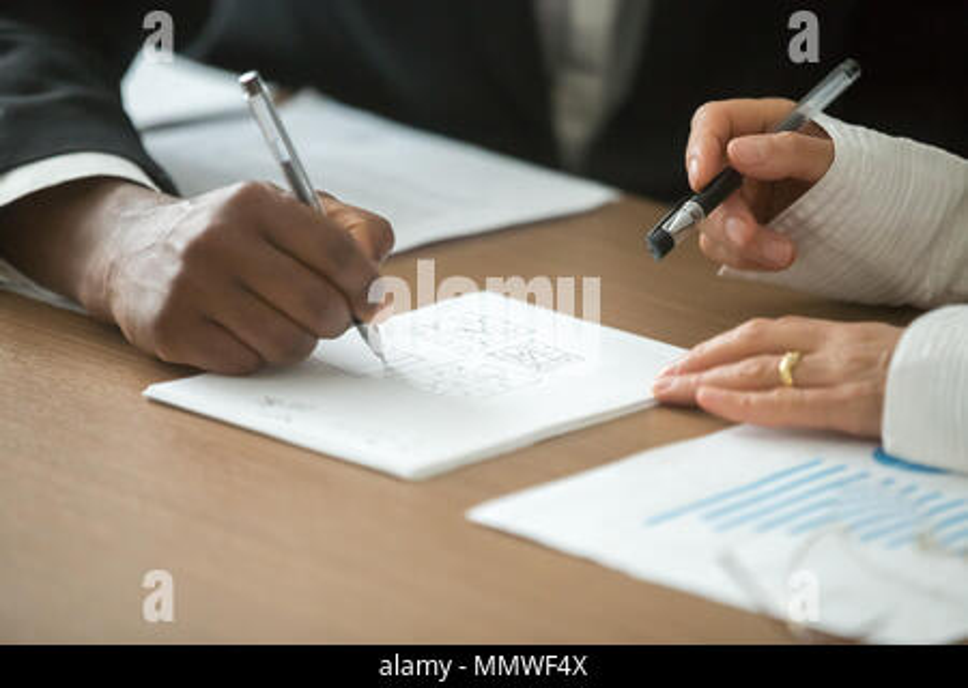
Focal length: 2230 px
<question>How long is the silver pen @ (293, 173) at its longest point in mm?</question>
<answer>approx. 141 millimetres</answer>
<question>Longest side of the white paper notepad @ (437, 388) — how long in mm?</question>
<answer>approx. 230 millimetres</answer>
<question>What's the minimum gripper opening that fits around the silver pen @ (293, 173) in mm?</question>
<answer>approx. 8 millimetres</answer>
<question>How far are the white paper notepad @ (437, 388) and the silver pen @ (293, 173) from each other in mm?</question>
<answer>approx. 116 millimetres</answer>
